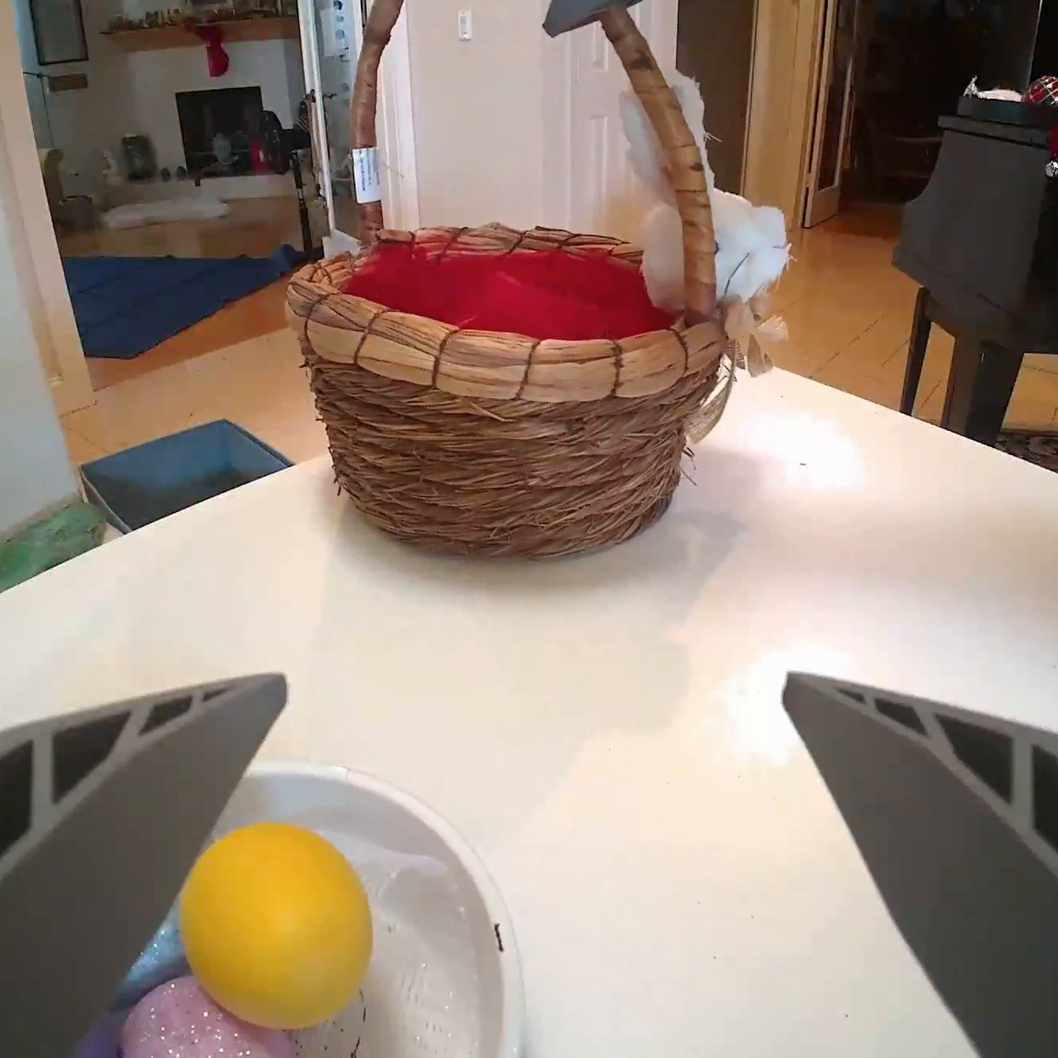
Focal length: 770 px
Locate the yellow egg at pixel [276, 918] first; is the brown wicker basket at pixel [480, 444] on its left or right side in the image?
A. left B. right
B
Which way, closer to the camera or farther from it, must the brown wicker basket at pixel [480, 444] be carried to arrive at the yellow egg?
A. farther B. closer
B
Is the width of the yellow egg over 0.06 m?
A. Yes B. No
B
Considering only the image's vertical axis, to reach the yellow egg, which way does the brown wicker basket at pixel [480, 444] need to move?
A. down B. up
A
